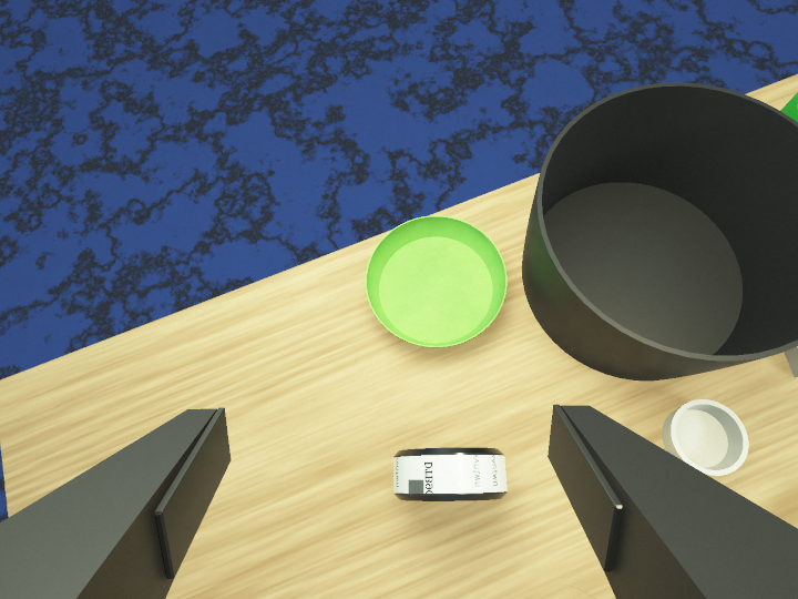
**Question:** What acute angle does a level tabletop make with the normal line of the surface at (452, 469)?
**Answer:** 88 degrees

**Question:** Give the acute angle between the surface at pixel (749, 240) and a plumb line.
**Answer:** 6 degrees

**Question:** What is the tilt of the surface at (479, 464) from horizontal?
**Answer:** 29 degrees

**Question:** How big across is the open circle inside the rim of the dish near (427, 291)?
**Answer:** 125 millimeters

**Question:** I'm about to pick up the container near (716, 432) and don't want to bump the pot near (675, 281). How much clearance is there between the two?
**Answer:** 20 millimeters

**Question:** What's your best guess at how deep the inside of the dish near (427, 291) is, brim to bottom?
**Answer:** 25 millimeters

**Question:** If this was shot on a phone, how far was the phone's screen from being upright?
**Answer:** 70 degrees

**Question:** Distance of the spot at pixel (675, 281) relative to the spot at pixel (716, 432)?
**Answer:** 136 millimeters

